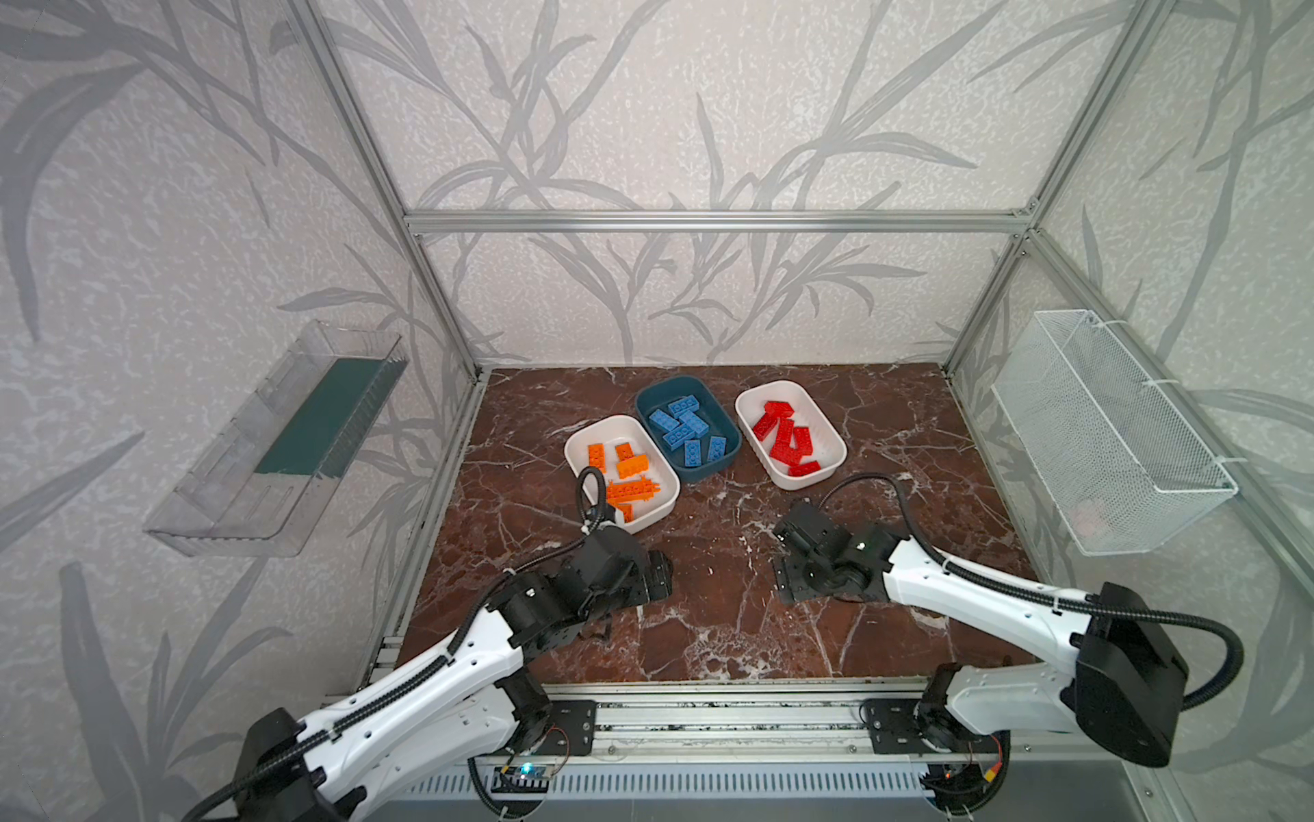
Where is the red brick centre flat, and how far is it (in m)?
(796, 466), 1.037 m
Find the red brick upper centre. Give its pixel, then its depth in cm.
(776, 414), 110.2 cm
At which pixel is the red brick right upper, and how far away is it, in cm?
(803, 442), 107.5 cm
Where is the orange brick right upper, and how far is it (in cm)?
(629, 466), 102.3 cm
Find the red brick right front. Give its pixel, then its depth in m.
(764, 426), 1.083 m
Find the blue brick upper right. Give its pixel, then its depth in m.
(664, 420), 1.098 m
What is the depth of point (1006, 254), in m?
1.023
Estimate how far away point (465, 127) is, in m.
0.849
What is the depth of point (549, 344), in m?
1.218
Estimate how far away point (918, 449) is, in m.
1.087
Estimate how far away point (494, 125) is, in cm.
84.7
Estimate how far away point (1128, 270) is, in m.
0.787
